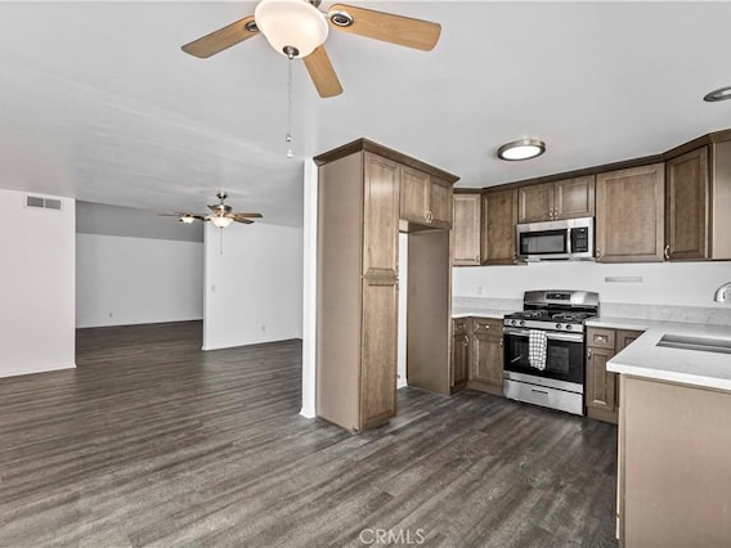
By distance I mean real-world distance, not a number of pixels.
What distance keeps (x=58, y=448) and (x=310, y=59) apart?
137 inches

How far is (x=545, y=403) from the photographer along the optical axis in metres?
3.84

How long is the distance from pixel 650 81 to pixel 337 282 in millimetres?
2583

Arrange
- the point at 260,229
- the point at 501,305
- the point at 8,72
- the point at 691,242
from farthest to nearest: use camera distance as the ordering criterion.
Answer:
the point at 260,229, the point at 501,305, the point at 691,242, the point at 8,72

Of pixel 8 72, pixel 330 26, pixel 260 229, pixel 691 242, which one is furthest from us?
pixel 260 229

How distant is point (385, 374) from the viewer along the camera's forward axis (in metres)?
3.48

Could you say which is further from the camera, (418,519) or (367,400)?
(367,400)

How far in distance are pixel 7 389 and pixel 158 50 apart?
480cm

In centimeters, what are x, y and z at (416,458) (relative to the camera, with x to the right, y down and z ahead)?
(39, 140, 282)

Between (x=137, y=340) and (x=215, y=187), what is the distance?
4999 mm

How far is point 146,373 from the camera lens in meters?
5.27

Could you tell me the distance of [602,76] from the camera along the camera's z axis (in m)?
2.08

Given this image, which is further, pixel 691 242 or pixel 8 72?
pixel 691 242

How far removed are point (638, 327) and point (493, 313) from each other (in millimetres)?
1497

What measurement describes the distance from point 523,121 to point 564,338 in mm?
2190

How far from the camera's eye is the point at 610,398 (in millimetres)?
3436

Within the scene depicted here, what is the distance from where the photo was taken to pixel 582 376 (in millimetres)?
3616

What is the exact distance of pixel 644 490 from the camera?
1733 mm

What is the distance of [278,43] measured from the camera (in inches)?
55.1

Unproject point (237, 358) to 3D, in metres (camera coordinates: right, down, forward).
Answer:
(-2.16, 1.42, 6.31)

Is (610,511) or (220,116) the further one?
(220,116)

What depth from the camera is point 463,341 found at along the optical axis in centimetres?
442

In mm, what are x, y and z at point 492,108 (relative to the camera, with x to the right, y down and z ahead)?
(851, -1110, 2494)
